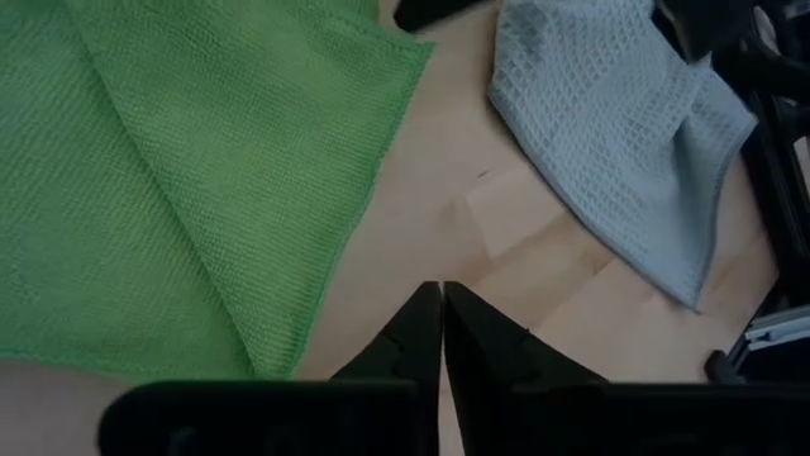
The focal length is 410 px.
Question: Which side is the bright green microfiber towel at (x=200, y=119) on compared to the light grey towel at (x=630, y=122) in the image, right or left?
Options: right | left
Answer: left

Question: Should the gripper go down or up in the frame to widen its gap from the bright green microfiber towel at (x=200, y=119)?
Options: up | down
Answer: down

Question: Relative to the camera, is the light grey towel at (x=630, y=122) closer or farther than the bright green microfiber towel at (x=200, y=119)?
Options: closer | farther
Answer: farther

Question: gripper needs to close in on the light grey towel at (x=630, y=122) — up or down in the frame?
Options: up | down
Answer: up

